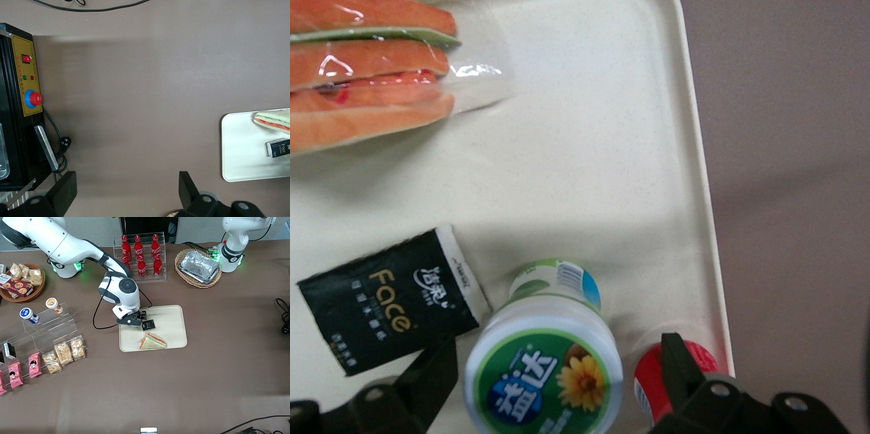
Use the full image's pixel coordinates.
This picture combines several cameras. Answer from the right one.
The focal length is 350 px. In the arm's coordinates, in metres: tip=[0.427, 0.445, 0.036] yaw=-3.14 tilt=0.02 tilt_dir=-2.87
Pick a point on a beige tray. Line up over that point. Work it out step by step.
Beige tray: pixel (589, 153)
Going straight down, the gripper lands at: (561, 337)
Error right in the image ≈ 0.014 m
Error up in the image ≈ 0.083 m
Image right, in the arm's axes = (cos(yaw), sin(yaw)) = (cos(-3.14), sin(-3.14)) = (-1.000, -0.002)
Image up, in the arm's axes = (-sin(yaw), cos(yaw)) = (0.002, -1.000)
Move = error right × image right + error up × image up = 0.014 × (-1.000, -0.002) + 0.083 × (0.002, -1.000) = (-0.014, -0.083) m
New position = tip + move = (0.427, 0.445) + (-0.014, -0.083) = (0.413, 0.362) m
Length of the move = √((-0.014)² + (-0.083)²) = 0.084 m
Lined up to begin with (within 0.02 m)? 0.084 ≥ 0.02, so no
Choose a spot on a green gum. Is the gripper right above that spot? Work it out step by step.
Green gum: pixel (549, 367)
Going straight down, the gripper lands at: (561, 337)
Error right in the image ≈ -0.002 m
Error up in the image ≈ 0.010 m (measured in the arm's xy plane; from this camera angle, the point appears below the landing spot)
Image right, in the arm's axes = (cos(yaw), sin(yaw)) = (cos(-3.14), sin(-3.14)) = (-1.000, -0.002)
Image up, in the arm's axes = (-sin(yaw), cos(yaw)) = (0.002, -1.000)
Move = error right × image right + error up × image up = -0.002 × (-1.000, -0.002) + 0.010 × (0.002, -1.000) = (0.002, -0.010) m
New position = tip + move = (0.427, 0.445) + (0.002, -0.010) = (0.429, 0.435) m
Length of the move = √(0.002² + (-0.010)²) = 0.010 m
Lined up (within 0.02 m)? 0.010 < 0.02, so yes
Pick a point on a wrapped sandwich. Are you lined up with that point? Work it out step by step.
Wrapped sandwich: pixel (367, 68)
Going straight down, the gripper lands at: (561, 337)
Error right in the image ≈ -0.068 m
Error up in the image ≈ 0.112 m
Image right, in the arm's axes = (cos(yaw), sin(yaw)) = (cos(-3.14), sin(-3.14)) = (-1.000, -0.002)
Image up, in the arm's axes = (-sin(yaw), cos(yaw)) = (0.002, -1.000)
Move = error right × image right + error up × image up = -0.068 × (-1.000, -0.002) + 0.112 × (0.002, -1.000) = (0.068, -0.112) m
New position = tip + move = (0.427, 0.445) + (0.068, -0.112) = (0.495, 0.333) m
Length of the move = √(0.068² + (-0.112)²) = 0.131 m
Lined up (within 0.02 m)? 0.131 ≥ 0.02, so no
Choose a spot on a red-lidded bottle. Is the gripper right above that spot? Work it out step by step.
Red-lidded bottle: pixel (652, 384)
Going straight down, the gripper lands at: (561, 337)
Error right in the image ≈ 0.044 m
Error up in the image ≈ -0.036 m
Image right, in the arm's axes = (cos(yaw), sin(yaw)) = (cos(-3.14), sin(-3.14)) = (-1.000, -0.002)
Image up, in the arm's axes = (-sin(yaw), cos(yaw)) = (0.002, -1.000)
Move = error right × image right + error up × image up = 0.044 × (-1.000, -0.002) + (-0.036) × (0.002, -1.000) = (-0.044, 0.036) m
New position = tip + move = (0.427, 0.445) + (-0.044, 0.036) = (0.383, 0.481) m
Length of the move = √((-0.044)² + 0.036²) = 0.057 m
Lined up (within 0.02 m)? 0.057 ≥ 0.02, so no
